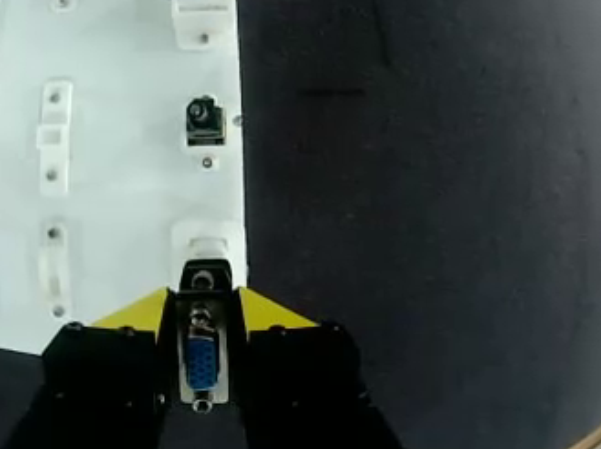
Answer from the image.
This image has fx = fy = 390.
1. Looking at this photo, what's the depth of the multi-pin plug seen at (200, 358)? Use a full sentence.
From the viewpoint of this photo, the multi-pin plug seen at (200, 358) is 99 millimetres away.
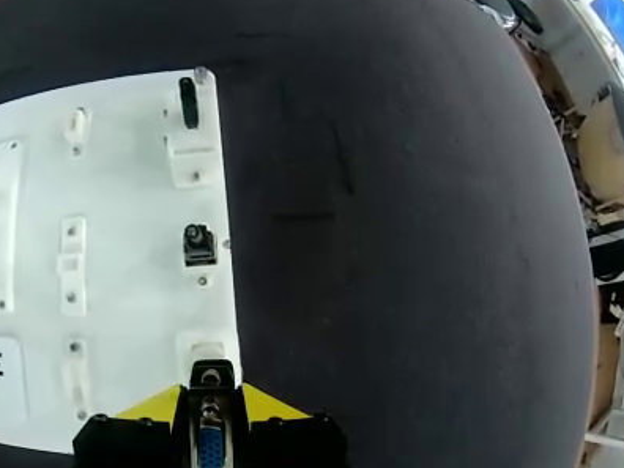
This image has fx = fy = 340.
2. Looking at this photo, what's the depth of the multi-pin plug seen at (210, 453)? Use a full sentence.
From the viewpoint of this photo, the multi-pin plug seen at (210, 453) is 84 millimetres away.
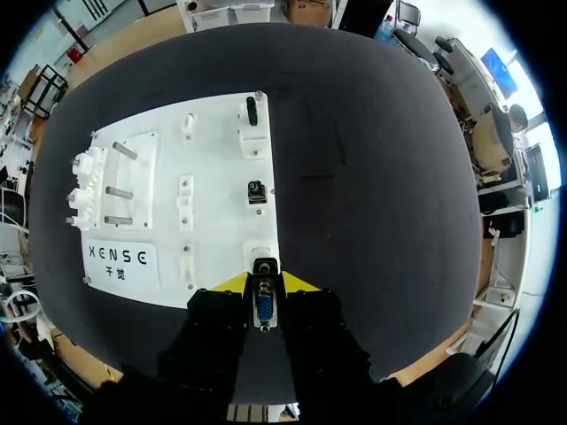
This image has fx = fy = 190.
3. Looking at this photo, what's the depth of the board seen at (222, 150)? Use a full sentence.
From the viewpoint of this photo, the board seen at (222, 150) is 192 millimetres away.
